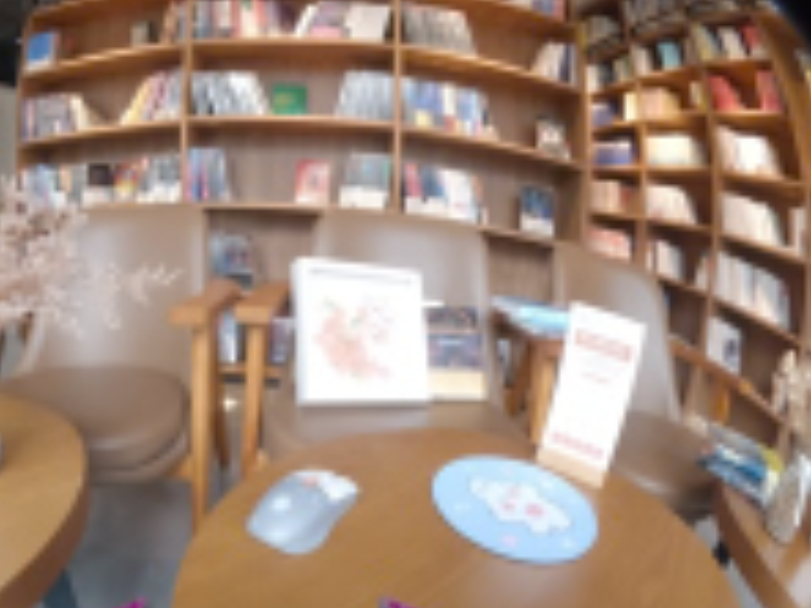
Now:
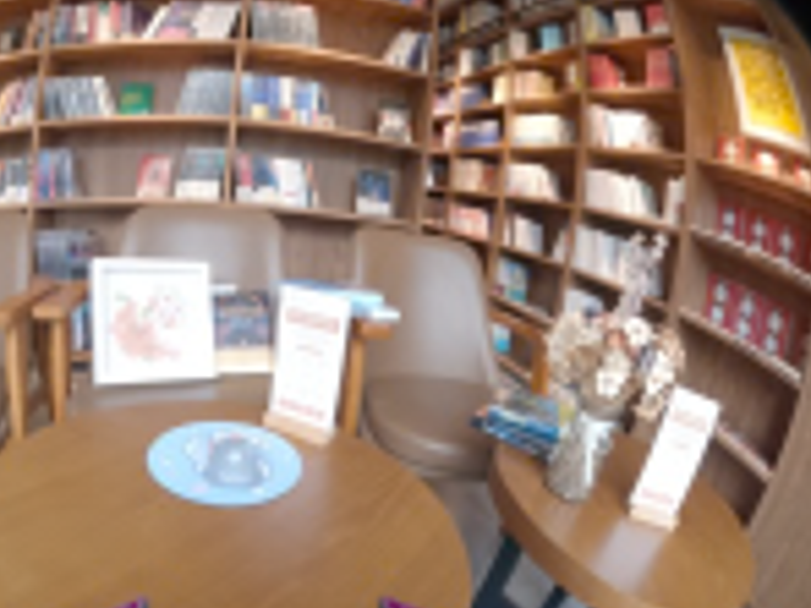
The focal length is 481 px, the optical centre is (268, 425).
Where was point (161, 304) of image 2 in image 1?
[371, 315]
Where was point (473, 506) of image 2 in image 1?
hidden
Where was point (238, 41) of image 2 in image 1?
[394, 44]
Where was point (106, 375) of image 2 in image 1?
[313, 392]
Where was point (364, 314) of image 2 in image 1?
hidden
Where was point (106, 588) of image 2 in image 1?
out of view
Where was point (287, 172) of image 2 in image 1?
[454, 184]
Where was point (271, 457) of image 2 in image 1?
[561, 501]
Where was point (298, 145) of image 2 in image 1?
[457, 156]
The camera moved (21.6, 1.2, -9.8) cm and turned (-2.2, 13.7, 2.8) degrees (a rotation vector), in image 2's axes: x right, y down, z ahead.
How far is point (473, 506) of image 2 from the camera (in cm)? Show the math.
Match in image 1: hidden, so can't triangulate
Depth ~ 151.6 cm
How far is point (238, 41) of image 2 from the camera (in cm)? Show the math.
Match in image 1: (394, 44)
Lens distortion: too large to triangulate
Depth ~ 149.3 cm
